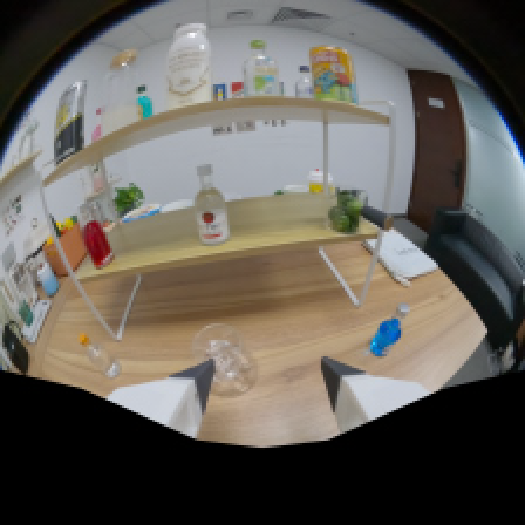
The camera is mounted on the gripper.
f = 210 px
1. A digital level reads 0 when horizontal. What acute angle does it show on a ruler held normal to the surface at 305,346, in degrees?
90
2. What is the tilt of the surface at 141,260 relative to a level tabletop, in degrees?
1
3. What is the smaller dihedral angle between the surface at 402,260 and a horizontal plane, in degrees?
2
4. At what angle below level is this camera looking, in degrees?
36
